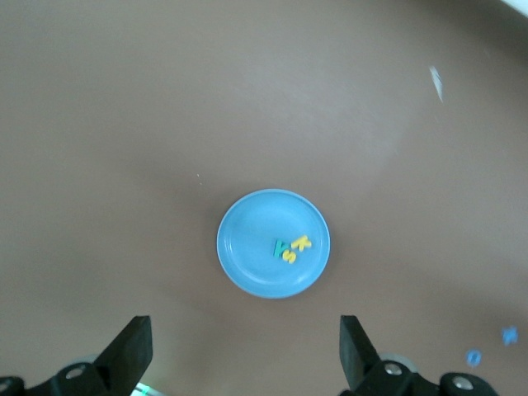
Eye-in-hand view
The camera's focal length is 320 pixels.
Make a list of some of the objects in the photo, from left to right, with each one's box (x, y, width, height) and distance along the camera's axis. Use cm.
blue plate: [217, 190, 113, 109]; 58.3 cm
yellow letter: [282, 250, 14, 14]; 57.9 cm
yellow letter: [290, 235, 22, 17]; 57.9 cm

